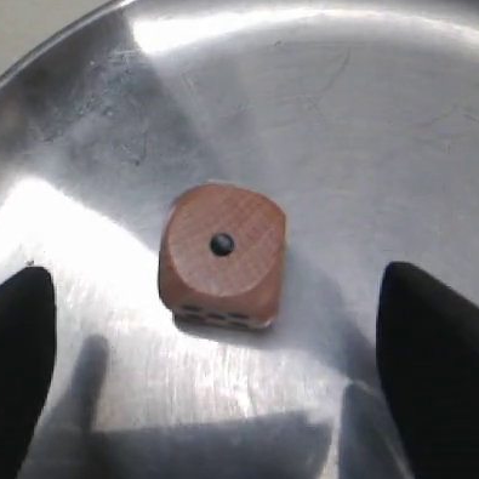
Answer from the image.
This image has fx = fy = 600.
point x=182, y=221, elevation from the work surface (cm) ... 2.8
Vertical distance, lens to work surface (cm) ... 15.6
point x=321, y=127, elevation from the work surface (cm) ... 0.0
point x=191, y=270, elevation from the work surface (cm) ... 2.8
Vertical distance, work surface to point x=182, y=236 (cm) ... 2.8
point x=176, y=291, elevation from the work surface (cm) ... 2.5
